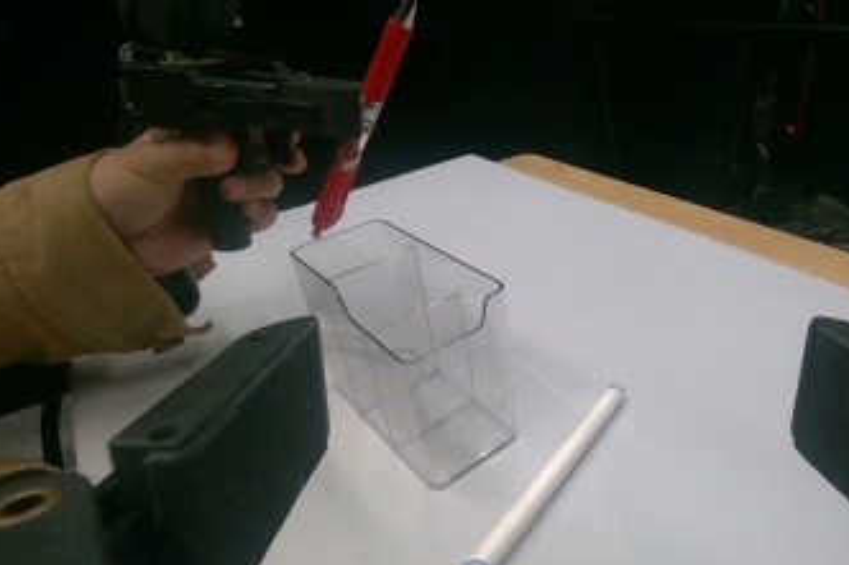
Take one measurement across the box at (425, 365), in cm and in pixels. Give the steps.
True size ≈ 16.0 cm
Edge pixels: (384, 223), (457, 476)
Size in pixels = sqrt((457 - 384)^2 + (476 - 223)^2) = 263 px
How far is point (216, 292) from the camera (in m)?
0.51
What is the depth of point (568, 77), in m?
1.59
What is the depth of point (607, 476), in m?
0.30
